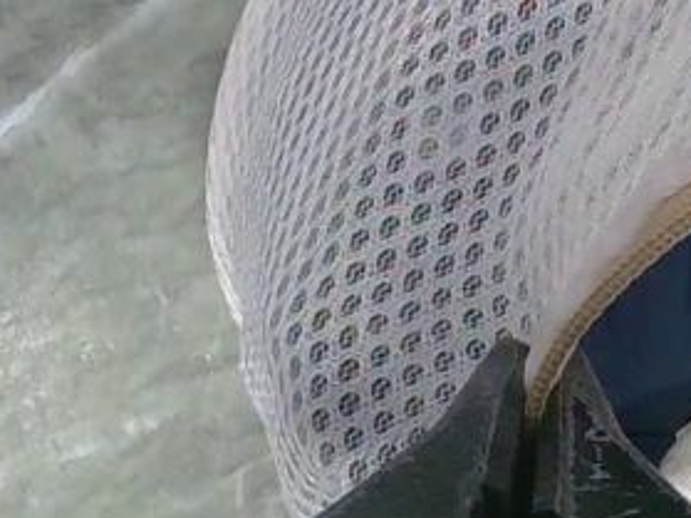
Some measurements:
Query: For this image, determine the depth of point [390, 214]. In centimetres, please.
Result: It's about 16 cm away.
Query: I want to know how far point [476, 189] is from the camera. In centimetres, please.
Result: Roughly 15 cm from the viewpoint.
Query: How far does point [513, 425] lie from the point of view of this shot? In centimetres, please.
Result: Roughly 11 cm.
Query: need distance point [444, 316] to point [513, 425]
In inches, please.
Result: It's about 2 in.
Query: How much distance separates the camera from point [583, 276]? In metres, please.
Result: Roughly 0.13 m from the viewpoint.
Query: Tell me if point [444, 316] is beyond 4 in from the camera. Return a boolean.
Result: True
